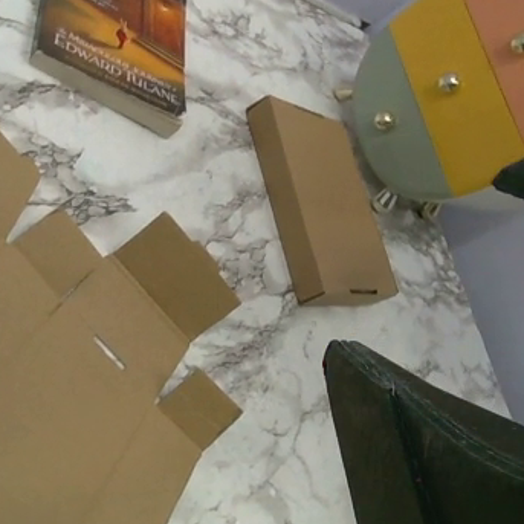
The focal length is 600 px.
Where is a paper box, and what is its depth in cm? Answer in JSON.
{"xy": [336, 257], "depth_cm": 55.5}
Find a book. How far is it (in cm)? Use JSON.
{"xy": [109, 35], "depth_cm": 47.1}
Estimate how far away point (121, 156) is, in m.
0.459
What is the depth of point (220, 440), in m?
0.428
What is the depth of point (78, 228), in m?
0.384
